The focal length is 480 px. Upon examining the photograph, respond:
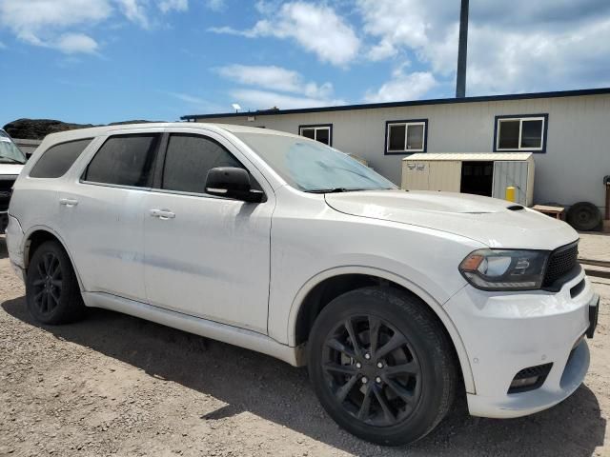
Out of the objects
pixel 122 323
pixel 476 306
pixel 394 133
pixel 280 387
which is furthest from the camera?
pixel 394 133

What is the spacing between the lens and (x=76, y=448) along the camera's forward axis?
2.43 metres

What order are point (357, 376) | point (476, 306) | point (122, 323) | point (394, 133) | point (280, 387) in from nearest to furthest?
point (476, 306)
point (357, 376)
point (280, 387)
point (122, 323)
point (394, 133)

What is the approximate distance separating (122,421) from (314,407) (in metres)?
1.10

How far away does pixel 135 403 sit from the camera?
9.50ft

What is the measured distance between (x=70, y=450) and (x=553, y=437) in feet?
8.26

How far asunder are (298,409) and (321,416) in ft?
0.52

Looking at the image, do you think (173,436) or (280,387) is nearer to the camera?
(173,436)

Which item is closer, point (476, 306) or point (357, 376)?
point (476, 306)

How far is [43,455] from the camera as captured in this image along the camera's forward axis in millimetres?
2371

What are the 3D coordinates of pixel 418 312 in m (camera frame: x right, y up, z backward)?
(0.54, -0.40, -2.27)

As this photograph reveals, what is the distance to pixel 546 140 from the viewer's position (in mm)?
14625

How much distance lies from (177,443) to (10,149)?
8273mm

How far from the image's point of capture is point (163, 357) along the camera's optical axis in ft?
11.7

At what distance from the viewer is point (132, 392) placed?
303 centimetres

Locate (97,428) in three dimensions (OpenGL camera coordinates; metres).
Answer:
(-1.13, -1.09, -2.61)

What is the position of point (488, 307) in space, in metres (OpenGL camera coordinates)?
(0.81, -0.35, -2.11)

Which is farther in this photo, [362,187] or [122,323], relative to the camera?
[122,323]

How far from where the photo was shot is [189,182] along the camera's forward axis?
3.24m

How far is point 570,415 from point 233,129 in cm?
274

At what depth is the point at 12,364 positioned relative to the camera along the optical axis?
3.41m

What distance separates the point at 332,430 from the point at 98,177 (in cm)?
265

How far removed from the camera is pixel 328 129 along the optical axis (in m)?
18.0
